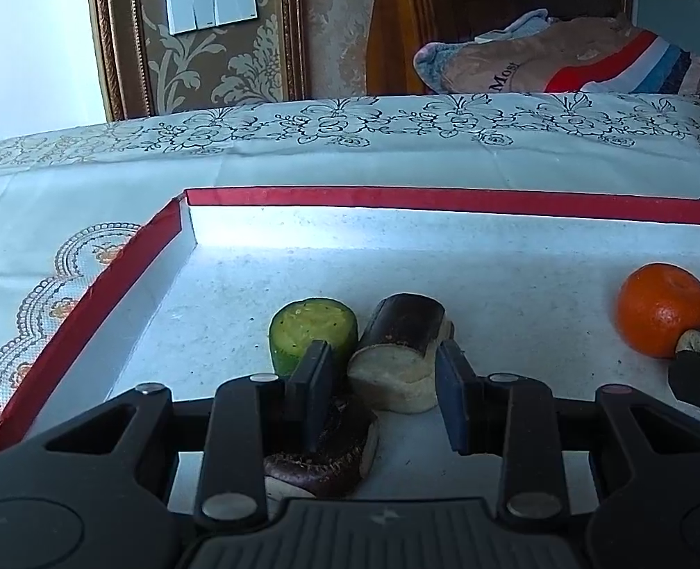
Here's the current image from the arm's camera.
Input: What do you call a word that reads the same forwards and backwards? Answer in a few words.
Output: A palindrome
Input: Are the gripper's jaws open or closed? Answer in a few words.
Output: They are open
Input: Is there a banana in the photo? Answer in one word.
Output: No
Input: Is the red-rimmed white tray at 459,200 or the point at 462,97 the nearer one?
Output: the red-rimmed white tray at 459,200
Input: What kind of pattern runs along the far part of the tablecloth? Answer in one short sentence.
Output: It has a dark outlined floral pattern.
Input: How far is the orange at 664,309 away from the red-rimmed white tray at 459,200?
Output: 121 millimeters
Input: With the orange at 664,309 as zero, what's the depth of the point at 533,11?
Output: 1187 millimeters
